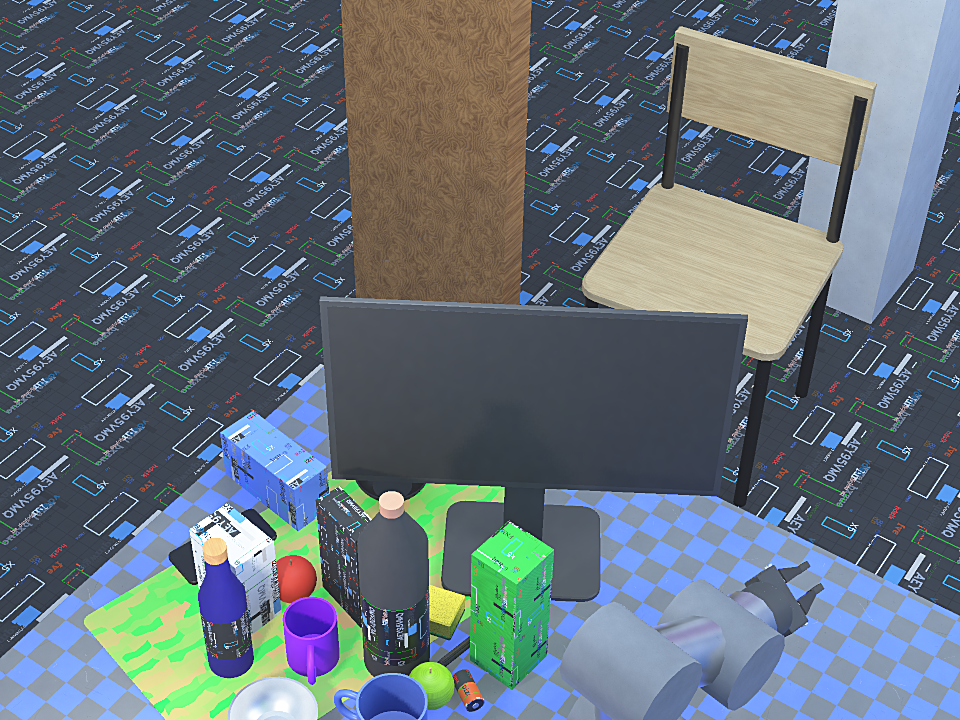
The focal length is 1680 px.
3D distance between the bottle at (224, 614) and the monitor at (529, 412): 0.46 meters.
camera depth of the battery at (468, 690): 2.16 meters.
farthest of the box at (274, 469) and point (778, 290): Point (778, 290).
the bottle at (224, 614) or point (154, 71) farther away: Point (154, 71).
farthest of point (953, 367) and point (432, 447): Point (953, 367).
